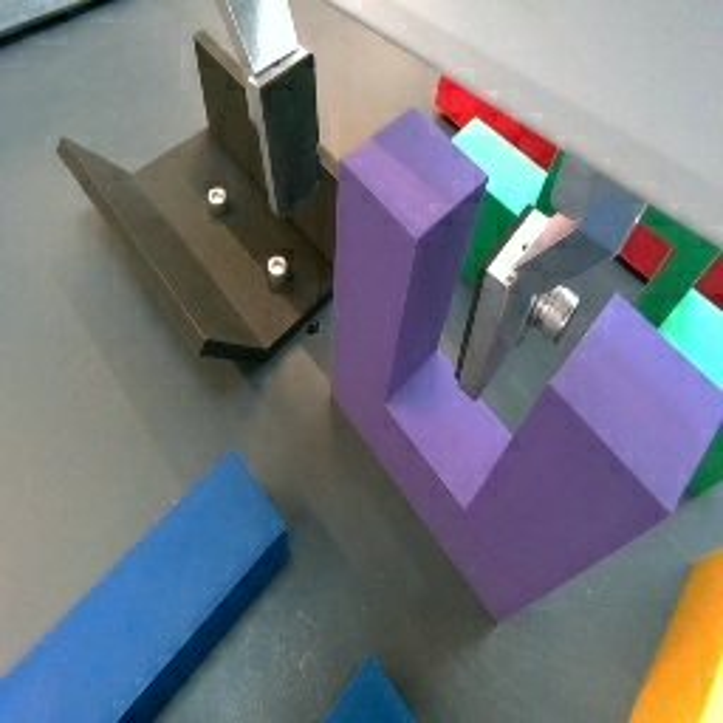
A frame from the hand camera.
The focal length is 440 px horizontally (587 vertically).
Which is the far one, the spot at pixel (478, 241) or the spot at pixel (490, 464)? The spot at pixel (478, 241)
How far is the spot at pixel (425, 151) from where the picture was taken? 12.4 centimeters
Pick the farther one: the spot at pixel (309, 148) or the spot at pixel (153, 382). The spot at pixel (153, 382)
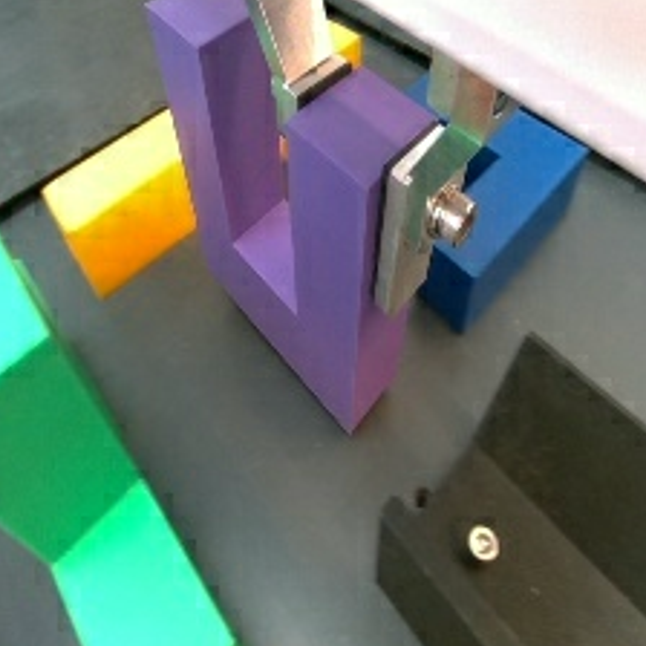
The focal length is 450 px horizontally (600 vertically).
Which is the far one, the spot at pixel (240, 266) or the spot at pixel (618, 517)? The spot at pixel (240, 266)
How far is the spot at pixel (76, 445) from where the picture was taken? 11.8 centimeters
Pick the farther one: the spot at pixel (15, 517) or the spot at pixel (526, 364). The spot at pixel (526, 364)
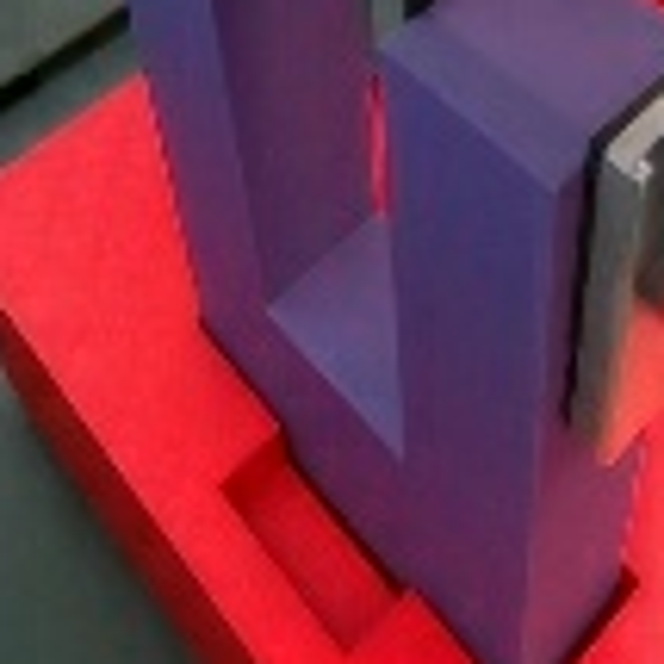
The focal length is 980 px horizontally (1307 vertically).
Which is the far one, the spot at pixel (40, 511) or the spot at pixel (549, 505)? The spot at pixel (40, 511)
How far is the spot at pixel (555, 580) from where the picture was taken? 16.7 centimeters
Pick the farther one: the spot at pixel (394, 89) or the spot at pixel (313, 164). The spot at pixel (313, 164)
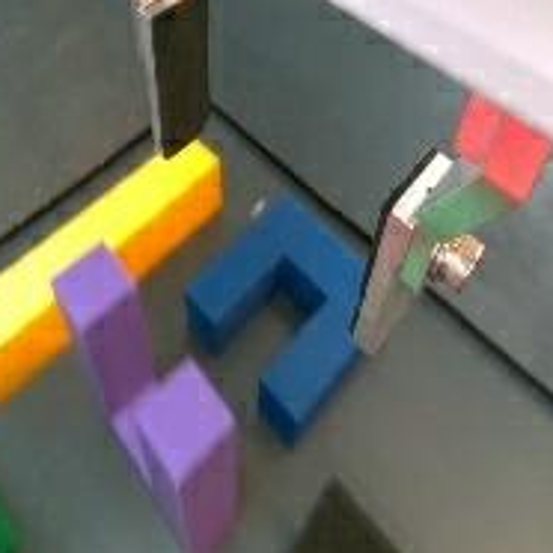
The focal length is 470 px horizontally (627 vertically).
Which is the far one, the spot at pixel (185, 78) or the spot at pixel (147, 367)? The spot at pixel (147, 367)
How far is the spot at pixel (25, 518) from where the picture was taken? 24.9 centimeters
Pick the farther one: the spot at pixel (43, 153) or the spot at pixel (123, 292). The spot at pixel (43, 153)
